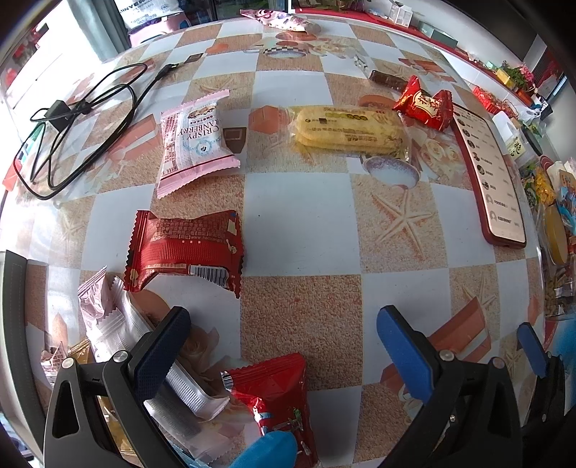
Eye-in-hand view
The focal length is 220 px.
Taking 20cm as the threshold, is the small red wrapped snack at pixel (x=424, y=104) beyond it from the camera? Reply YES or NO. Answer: NO.
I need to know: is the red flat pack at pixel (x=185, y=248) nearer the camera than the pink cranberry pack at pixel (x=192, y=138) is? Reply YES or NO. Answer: YES.
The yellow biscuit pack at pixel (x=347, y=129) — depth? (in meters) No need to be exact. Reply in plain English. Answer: From where the picture was taken, the yellow biscuit pack at pixel (x=347, y=129) is about 0.11m away.
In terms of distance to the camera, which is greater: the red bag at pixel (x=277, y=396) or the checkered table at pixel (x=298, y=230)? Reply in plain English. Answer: Checking the red bag at pixel (x=277, y=396) against the checkered table at pixel (x=298, y=230), the farther from the camera turns out to be the checkered table.
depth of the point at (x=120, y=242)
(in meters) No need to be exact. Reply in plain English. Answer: The point at (x=120, y=242) lies at roughly 0.11m from the camera.
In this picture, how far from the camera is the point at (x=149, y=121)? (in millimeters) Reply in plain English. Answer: The point at (x=149, y=121) sits 130mm from the camera.
